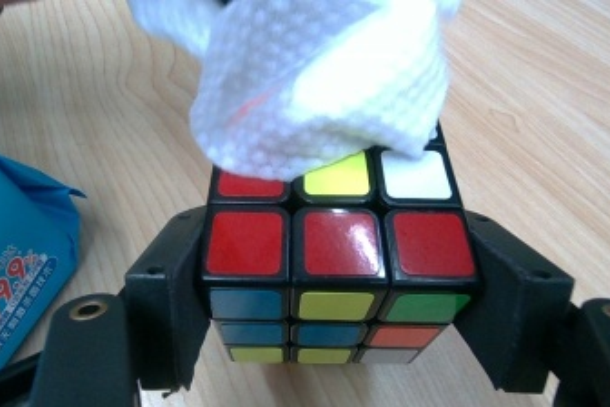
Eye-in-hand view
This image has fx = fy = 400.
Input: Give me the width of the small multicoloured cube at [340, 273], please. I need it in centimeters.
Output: 4.8 cm.
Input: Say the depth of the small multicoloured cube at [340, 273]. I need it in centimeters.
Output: 6.8 cm.
